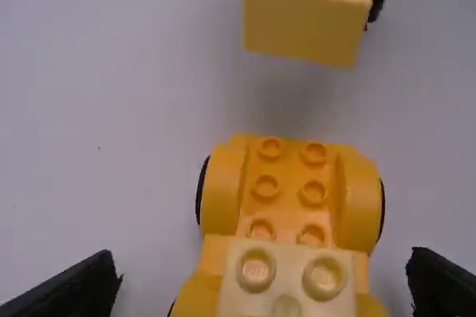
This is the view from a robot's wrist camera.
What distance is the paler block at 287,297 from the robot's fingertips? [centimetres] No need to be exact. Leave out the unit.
2

